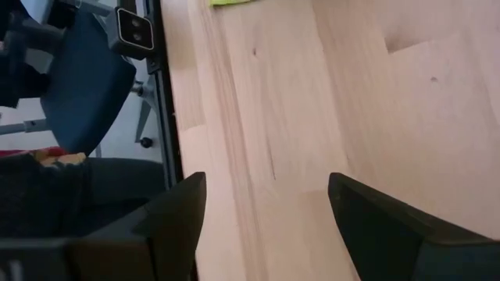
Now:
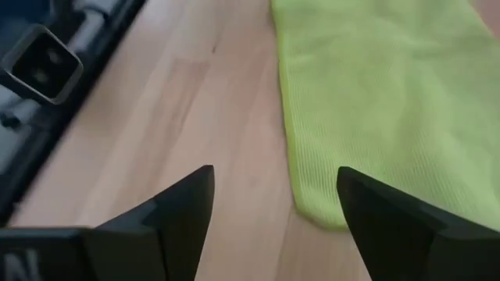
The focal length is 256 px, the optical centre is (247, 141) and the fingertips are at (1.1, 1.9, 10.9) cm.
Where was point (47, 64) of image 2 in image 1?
[135, 28]
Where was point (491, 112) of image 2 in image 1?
out of view
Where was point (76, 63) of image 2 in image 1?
[148, 23]
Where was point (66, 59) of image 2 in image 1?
[141, 22]
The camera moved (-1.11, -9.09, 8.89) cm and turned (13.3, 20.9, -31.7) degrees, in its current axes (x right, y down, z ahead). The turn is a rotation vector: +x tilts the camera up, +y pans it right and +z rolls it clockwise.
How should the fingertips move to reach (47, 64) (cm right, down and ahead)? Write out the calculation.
In image 1: (135, 28)
Lens distortion: small
With the camera's turn undone = (135, 28) rotated by (-13.3, -20.9, 31.7) degrees = (99, 6)
Disparity in y = 6 - 64 = -58 px
Pixels from centre = 6 - 141 = -135 px
Depth = (focal length * move down - pixels from centre * move ahead) / disparity = (256 * (-9.09) - (-135) * 8.89) / (-58) = (-2327.04 - (-1200.15)) / (-58) = -1126.89 / (-58) = 19.4 cm
Right of the camera ~ -15.4 cm
Down from the camera ~ -6.0 cm
From the fingertips = (right, down, depth) - fingertips = (-15.4, -6.0, 19.4) - (1.1, 1.9, 10.9) = (-16.5, -7.9, 8.5) cm
Between the fingers? no
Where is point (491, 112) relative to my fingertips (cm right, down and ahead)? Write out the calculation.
In image 1: out of view, so can't triangulate
Estimated depth ~ 19.1 cm
Right of the camera ~ 18.5 cm
Down from the camera ~ -2.2 cm
From the fingertips = (right, down, depth) - fingertips = (18.5, -2.2, 19.1) - (1.1, 1.9, 10.9) = (17.4, -4.1, 8.2) cm
Between the fingers? no
